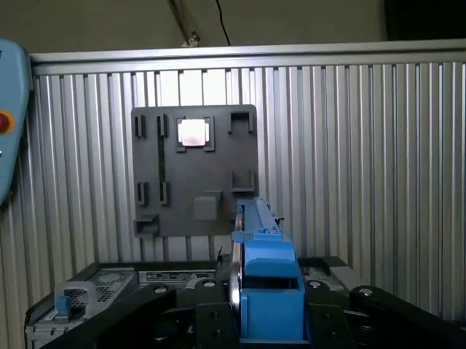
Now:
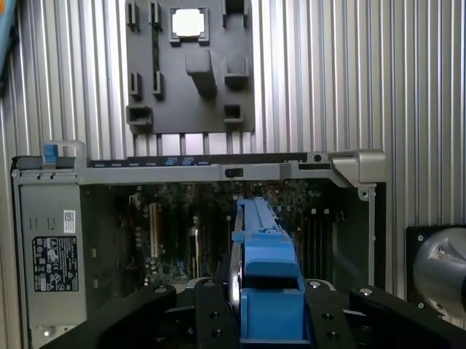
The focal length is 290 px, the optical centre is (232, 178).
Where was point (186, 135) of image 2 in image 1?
[192, 237]
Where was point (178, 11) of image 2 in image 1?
[183, 121]
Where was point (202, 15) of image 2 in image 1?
[207, 125]
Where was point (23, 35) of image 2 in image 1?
[32, 141]
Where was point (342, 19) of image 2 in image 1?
[346, 124]
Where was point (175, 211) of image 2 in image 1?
hidden
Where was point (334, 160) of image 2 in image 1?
hidden
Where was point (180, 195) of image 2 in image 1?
hidden
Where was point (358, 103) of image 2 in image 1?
[361, 207]
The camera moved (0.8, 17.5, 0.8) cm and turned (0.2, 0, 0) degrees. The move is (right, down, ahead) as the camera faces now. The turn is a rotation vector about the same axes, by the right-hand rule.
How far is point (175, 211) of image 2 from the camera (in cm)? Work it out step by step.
Match in image 1: hidden, so can't triangulate
Estimated depth ≈ 47.1 cm
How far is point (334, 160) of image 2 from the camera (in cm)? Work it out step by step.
Match in image 1: hidden, so can't triangulate
Estimated depth ≈ 32.4 cm
